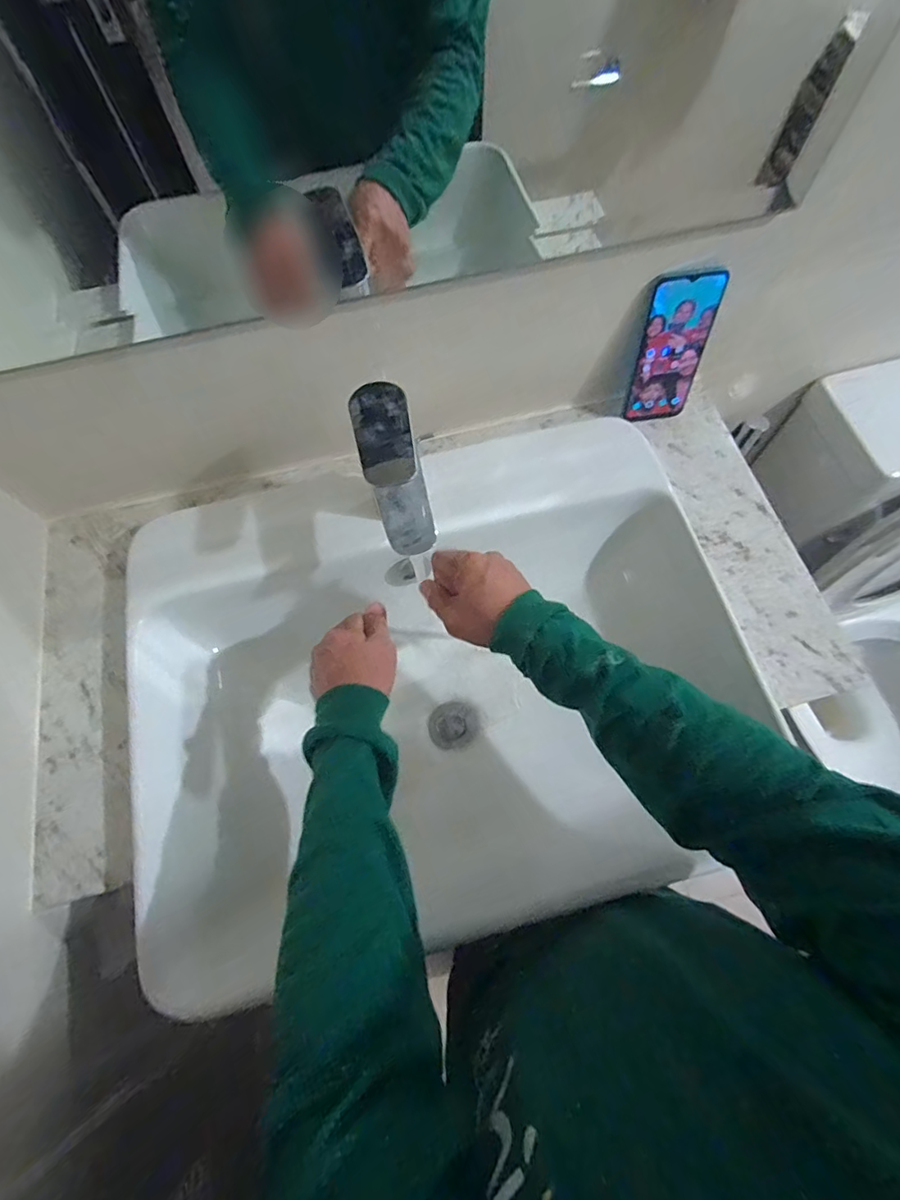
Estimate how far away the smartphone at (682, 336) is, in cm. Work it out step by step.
Edges: (695, 271), (642, 421)
Physical span parallel to the image plane ≈ 17.0 cm
Span in pixels = √((695 - 642)² + (421 - 271)²) = 159 px
Focal length ≈ 510 px
Depth = focal length · physical span / span in pixels = 510 · 17.0 / 159 = 54.5 cm
